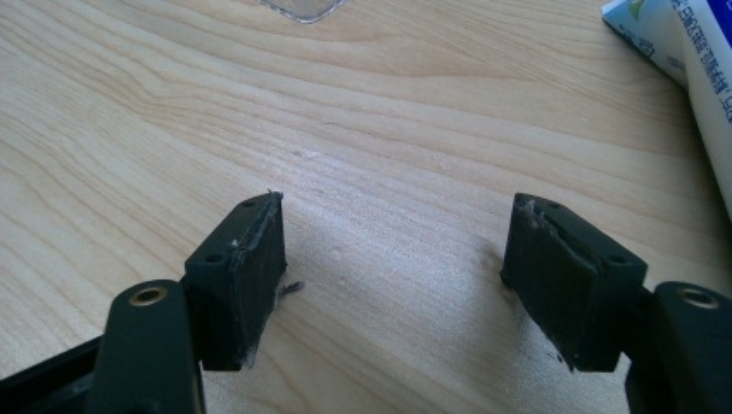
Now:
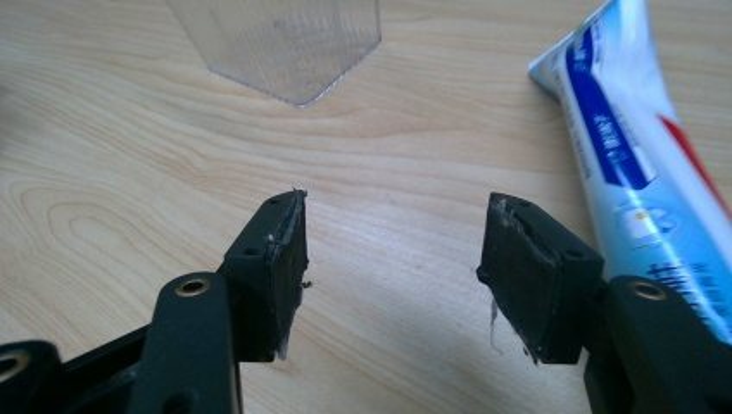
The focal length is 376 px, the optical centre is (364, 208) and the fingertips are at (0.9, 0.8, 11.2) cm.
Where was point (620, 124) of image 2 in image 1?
out of view
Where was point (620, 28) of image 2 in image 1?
out of view
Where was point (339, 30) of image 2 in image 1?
out of view
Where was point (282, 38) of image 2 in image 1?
out of view
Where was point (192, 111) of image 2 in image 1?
[140, 7]
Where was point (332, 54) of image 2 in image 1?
out of view
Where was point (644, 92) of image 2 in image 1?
out of view
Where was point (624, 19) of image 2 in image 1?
out of view
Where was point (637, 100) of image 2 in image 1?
out of view
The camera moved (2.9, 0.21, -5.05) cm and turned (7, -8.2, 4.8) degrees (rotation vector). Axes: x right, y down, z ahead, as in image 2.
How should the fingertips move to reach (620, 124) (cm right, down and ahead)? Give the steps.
In image 1: out of view, so can't triangulate
Depth ≈ 12.7 cm
Right of the camera ≈ 8.8 cm
Down from the camera ≈ -2.8 cm
Offset = (right, down, depth) - fingertips = (8.8, -2.8, 12.7) - (0.9, 0.8, 11.2) = (7.9, -3.6, 1.5) cm
Is that point where the fingertips would close? no
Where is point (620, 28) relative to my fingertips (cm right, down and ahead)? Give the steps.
In image 1: out of view, so can't triangulate
Depth ≈ 15.2 cm
Right of the camera ≈ 10.5 cm
Down from the camera ≈ -7.4 cm
Offset = (right, down, depth) - fingertips = (10.5, -7.4, 15.2) - (0.9, 0.8, 11.2) = (9.6, -8.2, 4.0) cm
Is that point where the fingertips would close? no
